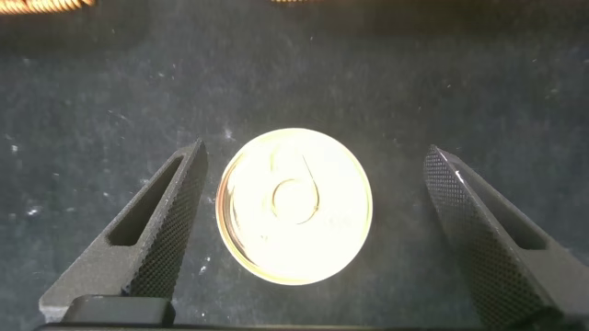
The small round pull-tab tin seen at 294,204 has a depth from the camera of 0.13 metres.
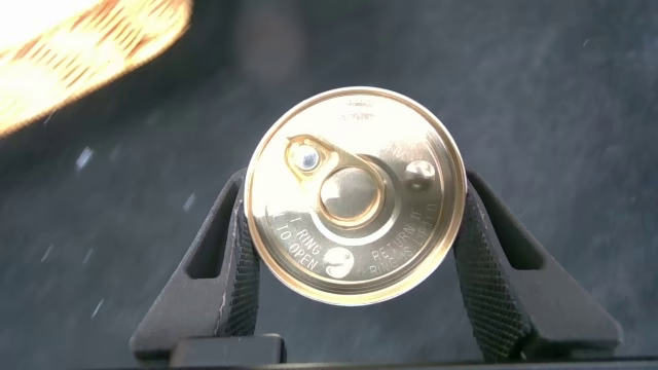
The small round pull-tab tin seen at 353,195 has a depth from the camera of 0.10 metres.
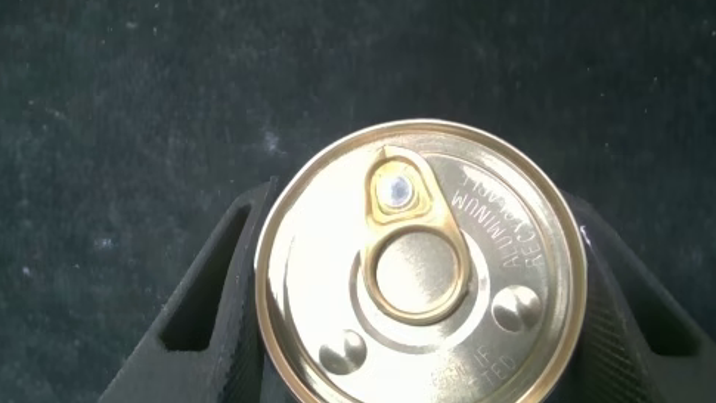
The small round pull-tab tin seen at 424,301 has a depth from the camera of 0.09 metres.
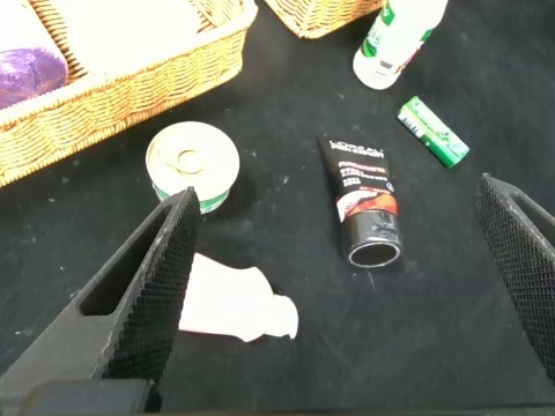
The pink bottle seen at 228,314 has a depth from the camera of 0.25 metres.
